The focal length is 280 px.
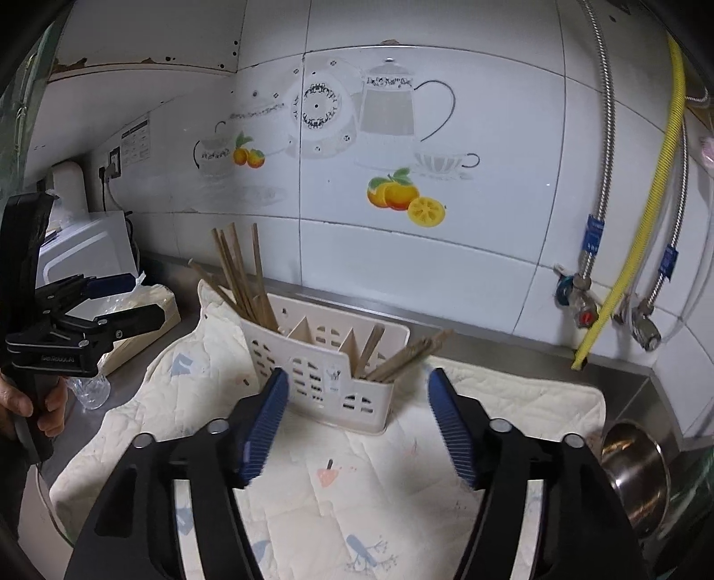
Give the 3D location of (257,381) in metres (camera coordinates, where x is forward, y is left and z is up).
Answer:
(0.388, 0.151, -0.119)

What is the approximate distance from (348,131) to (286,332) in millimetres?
273

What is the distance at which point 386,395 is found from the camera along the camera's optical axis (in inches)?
11.14

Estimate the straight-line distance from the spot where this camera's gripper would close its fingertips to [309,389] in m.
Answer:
0.20

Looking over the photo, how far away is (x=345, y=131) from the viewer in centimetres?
29.1

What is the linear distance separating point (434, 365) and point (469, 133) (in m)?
0.31

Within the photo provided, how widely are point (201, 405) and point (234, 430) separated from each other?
338 mm

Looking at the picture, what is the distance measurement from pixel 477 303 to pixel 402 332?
126 millimetres

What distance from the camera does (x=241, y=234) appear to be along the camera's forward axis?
16.77 inches

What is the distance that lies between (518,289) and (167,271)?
67.5 cm

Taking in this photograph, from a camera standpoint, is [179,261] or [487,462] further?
[179,261]

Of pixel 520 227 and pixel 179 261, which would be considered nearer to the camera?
pixel 520 227

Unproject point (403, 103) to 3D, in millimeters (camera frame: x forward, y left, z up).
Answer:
(253, -54, 230)

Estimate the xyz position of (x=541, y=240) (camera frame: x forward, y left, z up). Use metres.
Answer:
(0.272, -0.225, 0.077)

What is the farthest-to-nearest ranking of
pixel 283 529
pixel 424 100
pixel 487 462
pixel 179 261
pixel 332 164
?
pixel 179 261 → pixel 332 164 → pixel 424 100 → pixel 283 529 → pixel 487 462

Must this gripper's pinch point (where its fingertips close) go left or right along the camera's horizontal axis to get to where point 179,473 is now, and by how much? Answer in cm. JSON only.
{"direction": "left", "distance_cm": 5.5}

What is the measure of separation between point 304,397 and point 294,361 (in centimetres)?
6.5

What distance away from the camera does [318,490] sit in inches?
10.15

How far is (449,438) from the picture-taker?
3.68 inches

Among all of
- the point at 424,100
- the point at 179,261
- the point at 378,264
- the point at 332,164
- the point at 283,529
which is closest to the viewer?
the point at 283,529

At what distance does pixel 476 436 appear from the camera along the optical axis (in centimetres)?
7.8

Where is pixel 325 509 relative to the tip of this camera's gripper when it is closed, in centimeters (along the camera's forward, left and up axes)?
(10.8, 3.6, -18.9)

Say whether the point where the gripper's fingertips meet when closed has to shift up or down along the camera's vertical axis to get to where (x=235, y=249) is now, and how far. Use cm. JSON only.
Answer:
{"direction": "up", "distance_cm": 10.0}

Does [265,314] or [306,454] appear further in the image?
[265,314]

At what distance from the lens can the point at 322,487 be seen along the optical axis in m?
0.26

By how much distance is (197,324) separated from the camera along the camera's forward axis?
1.679 feet

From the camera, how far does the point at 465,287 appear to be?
34.0 centimetres
